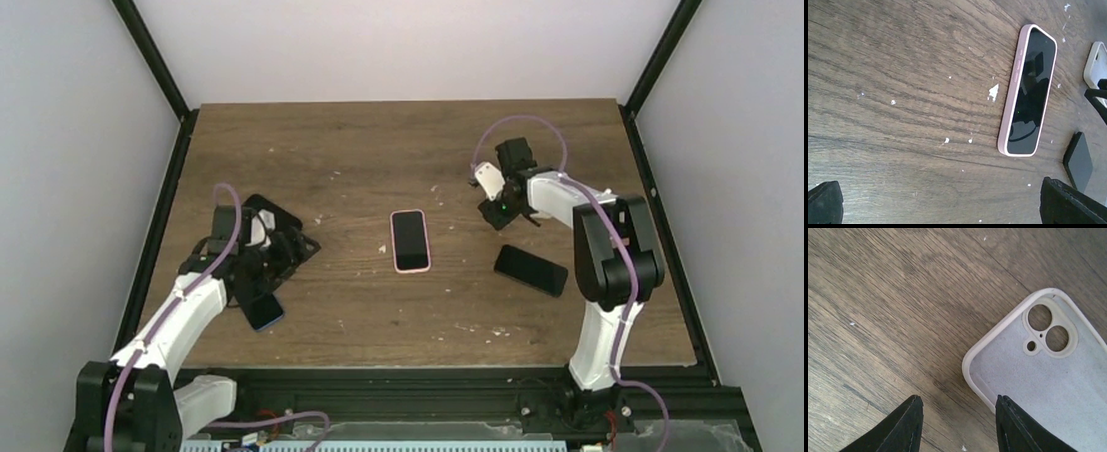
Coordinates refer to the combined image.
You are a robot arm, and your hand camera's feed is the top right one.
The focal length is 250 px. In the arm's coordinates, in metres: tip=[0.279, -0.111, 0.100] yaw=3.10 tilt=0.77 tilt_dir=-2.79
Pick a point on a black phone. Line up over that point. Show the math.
Black phone: pixel (1078, 159)
Going straight down, the gripper lands at: (847, 140)
Error right in the picture ≈ 0.411 m
Error up in the picture ≈ -0.125 m
Picture right, in the arm's axes = (cos(yaw), sin(yaw)) = (cos(3.10), sin(3.10)) = (-0.999, 0.042)
Picture up, in the arm's axes = (-sin(yaw), cos(yaw)) = (-0.042, -0.999)
Move = error right × picture right + error up × picture up = 0.411 × (-0.999, 0.042) + (-0.125) × (-0.042, -0.999) = (-0.405, 0.142) m
Goal = tip + move = (0.279, -0.111) + (-0.405, 0.142) = (-0.126, 0.031) m
Distance to move = √((-0.405)² + 0.142²) = 0.429 m
Lined up before moving (within 0.02 m)? 0.429 ≥ 0.02, so no
